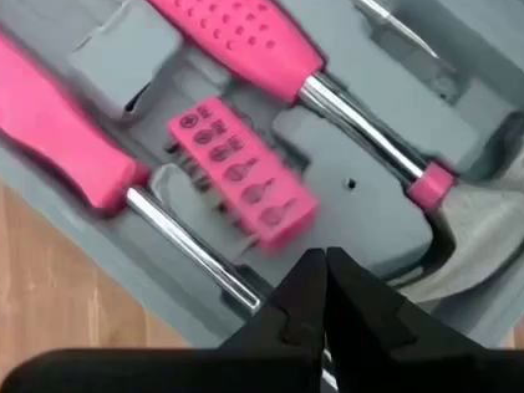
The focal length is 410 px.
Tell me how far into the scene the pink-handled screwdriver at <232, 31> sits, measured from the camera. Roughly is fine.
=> 11 cm from the camera.
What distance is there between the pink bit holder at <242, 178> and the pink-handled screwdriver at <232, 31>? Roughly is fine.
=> Estimated: 4 cm.
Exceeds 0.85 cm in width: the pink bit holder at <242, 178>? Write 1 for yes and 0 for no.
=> 1
